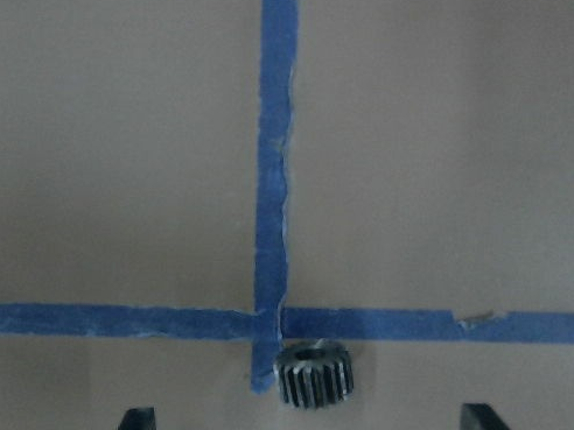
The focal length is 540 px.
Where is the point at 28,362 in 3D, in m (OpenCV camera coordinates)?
(-0.079, 0.045, 0.161)

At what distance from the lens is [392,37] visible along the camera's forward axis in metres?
0.15

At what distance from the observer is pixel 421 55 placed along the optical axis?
15.1 cm

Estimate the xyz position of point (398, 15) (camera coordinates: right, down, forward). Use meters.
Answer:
(0.030, -0.054, 0.149)

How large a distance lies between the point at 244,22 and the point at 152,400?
0.12 metres

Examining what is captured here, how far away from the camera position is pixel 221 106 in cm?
15.1

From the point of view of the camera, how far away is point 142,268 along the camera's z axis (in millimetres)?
157

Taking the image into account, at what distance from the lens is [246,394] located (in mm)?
166

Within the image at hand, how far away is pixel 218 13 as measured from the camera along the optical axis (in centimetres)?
14.7

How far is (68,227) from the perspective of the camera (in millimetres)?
154

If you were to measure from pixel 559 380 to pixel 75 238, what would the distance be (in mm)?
154

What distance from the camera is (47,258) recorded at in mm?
156

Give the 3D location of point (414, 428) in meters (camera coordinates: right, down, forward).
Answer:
(0.040, 0.067, 0.171)

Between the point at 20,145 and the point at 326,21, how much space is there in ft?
0.30

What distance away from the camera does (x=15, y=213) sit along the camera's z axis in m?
0.15

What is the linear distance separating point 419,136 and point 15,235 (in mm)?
119

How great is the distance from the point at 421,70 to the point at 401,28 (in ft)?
0.04
